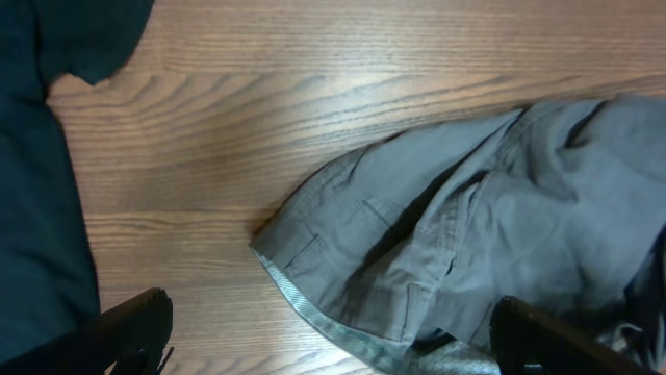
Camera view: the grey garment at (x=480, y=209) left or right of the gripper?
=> Right for the grey garment at (x=480, y=209).
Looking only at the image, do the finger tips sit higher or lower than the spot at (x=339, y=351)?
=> The finger tips are higher in the image.
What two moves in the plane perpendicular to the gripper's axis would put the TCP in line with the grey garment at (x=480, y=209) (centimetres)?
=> Shift 13.8 cm right and 8.6 cm down.
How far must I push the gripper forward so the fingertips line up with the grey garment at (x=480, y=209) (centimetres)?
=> 20.6 cm forward.
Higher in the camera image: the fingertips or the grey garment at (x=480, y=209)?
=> In the camera image, the grey garment at (x=480, y=209) appears higher than the fingertips.
